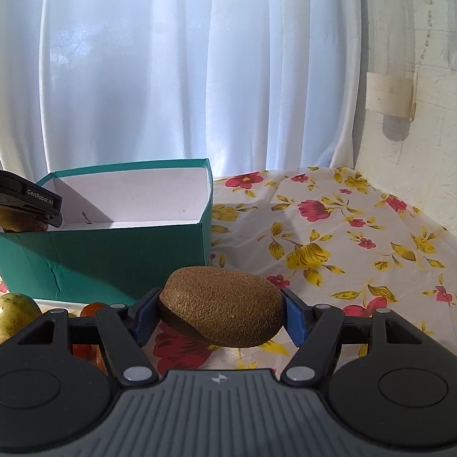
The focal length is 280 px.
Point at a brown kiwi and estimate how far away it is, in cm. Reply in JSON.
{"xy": [221, 306], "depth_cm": 11.2}
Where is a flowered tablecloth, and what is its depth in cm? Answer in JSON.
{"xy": [382, 237], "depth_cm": 41.1}
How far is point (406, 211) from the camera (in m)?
0.473
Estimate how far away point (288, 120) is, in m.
0.570
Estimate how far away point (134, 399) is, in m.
0.047
